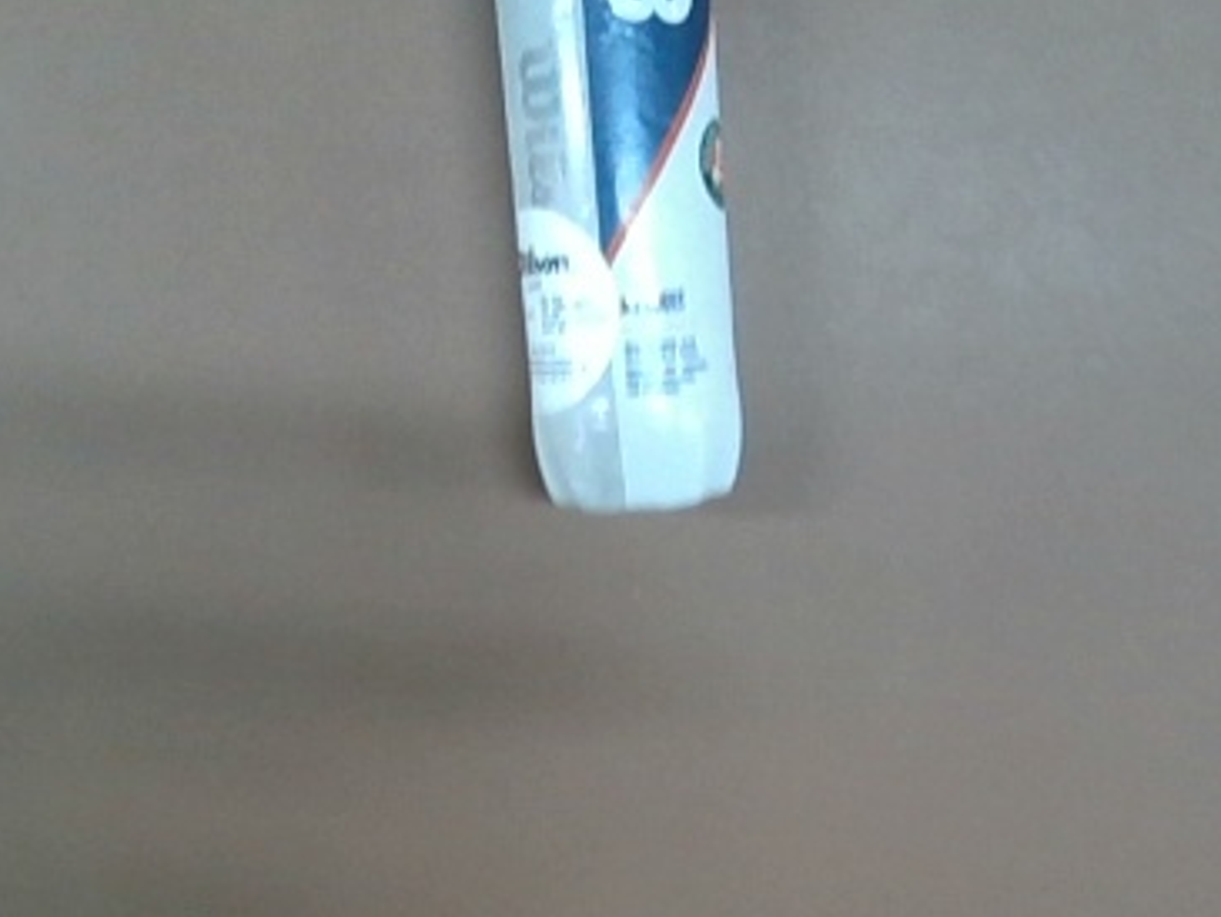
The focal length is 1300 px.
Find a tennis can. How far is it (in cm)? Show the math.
Location: (620, 179)
Endpoints: (512, 190), (712, 176)
Span in the image = sqrt((712 - 512)^2 + (190 - 176)^2) = 200 px
Physical span: about 6.9 cm
Distance from the camera = focal length * physical span / span in the image = 1300 * 6.9 / 200 = 44.9 cm
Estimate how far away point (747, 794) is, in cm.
54.6
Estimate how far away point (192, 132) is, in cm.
48.3
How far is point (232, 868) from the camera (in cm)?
54.7
